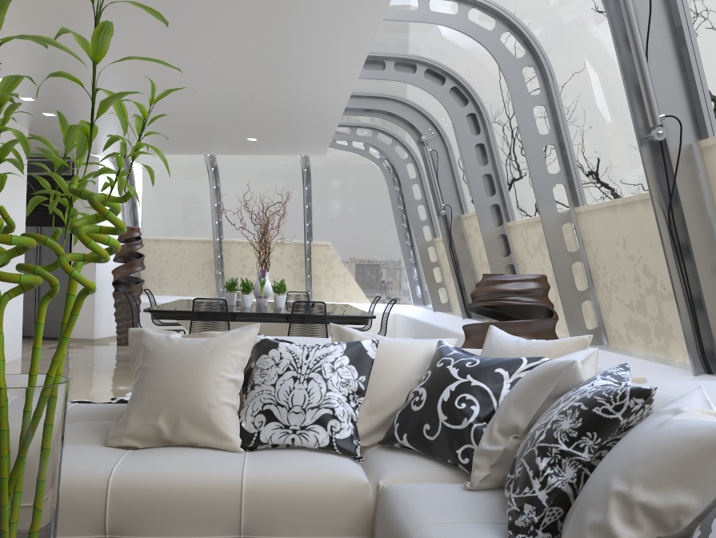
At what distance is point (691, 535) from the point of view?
1.37m

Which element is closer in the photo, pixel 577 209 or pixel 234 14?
pixel 234 14

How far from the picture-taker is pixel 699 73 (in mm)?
3609

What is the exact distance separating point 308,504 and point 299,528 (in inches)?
3.4

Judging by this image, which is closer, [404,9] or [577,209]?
[577,209]

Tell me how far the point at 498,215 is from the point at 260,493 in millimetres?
4920

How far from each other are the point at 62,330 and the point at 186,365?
4.52 ft

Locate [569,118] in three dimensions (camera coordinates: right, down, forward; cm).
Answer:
(150, -107, 511)

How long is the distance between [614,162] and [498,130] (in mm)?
2017

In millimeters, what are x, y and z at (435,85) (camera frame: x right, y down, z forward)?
(730, -1730, 6739)

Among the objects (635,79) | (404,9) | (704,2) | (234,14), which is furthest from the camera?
(404,9)

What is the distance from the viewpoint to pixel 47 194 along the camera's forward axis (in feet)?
36.6

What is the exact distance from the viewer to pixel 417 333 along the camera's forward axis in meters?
9.66

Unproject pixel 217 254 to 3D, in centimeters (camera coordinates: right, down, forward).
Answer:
(-238, -24, 1193)

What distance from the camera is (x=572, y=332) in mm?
5279

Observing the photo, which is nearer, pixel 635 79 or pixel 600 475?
pixel 600 475

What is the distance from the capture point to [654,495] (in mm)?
1489

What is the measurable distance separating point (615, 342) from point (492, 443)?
10.2 feet

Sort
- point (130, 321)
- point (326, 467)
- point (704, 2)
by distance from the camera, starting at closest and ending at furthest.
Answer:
point (326, 467), point (704, 2), point (130, 321)

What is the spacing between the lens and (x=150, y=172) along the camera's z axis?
1.38 meters

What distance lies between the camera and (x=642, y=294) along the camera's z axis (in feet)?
15.0

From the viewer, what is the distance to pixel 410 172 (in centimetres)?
1051

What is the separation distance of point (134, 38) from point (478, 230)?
4.04 metres
